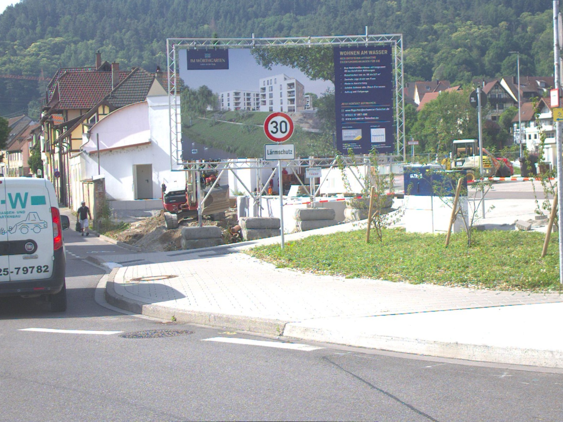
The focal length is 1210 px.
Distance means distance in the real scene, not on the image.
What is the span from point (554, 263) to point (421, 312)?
12.1 feet

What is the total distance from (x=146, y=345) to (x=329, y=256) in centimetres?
768

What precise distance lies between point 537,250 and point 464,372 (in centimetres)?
762

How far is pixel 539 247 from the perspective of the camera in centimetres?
1776

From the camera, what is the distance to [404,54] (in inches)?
1328

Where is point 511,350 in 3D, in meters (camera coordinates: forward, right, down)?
(9.88, 1.88, 1.13)

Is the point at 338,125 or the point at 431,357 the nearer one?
the point at 431,357

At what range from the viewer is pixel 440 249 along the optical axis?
731 inches

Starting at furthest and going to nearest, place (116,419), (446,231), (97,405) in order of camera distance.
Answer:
(446,231) > (97,405) > (116,419)

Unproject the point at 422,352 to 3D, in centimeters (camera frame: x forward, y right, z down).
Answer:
(1062, 124, 124)

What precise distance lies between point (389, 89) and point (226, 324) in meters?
21.1

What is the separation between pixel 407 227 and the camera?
25132 mm

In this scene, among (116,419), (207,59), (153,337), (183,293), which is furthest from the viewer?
(207,59)

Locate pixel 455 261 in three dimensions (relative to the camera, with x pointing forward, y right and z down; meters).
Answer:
(16.56, 2.38, 0.69)

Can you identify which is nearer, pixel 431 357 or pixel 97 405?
pixel 97 405

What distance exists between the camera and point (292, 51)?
33.3 metres

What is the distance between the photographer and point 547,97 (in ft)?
52.3

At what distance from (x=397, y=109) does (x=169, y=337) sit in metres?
22.1

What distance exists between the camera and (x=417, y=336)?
10.7 m

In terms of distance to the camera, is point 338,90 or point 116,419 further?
point 338,90

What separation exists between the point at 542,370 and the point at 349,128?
24459 millimetres

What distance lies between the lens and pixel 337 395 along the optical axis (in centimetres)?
875

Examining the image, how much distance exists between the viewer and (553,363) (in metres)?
9.62
